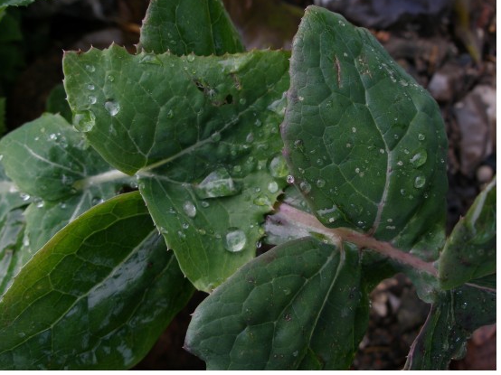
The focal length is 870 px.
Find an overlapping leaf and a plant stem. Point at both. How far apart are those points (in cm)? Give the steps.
Overlapping leaf: pixel (363, 136), depth ≈ 21.8 cm
Plant stem: pixel (354, 238), depth ≈ 23.3 cm
Gap across the image ≈ 2.7 cm
Depth gap = 23.3 - 21.8 = 1.5 cm
Distance = √(gap across the image² + depth gap²) = √(2.7² + 1.5²) = 3.1 cm
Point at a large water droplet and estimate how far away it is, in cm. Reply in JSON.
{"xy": [217, 185], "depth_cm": 23.7}
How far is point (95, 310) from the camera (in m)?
0.243
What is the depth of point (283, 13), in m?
0.339
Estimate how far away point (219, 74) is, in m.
0.233
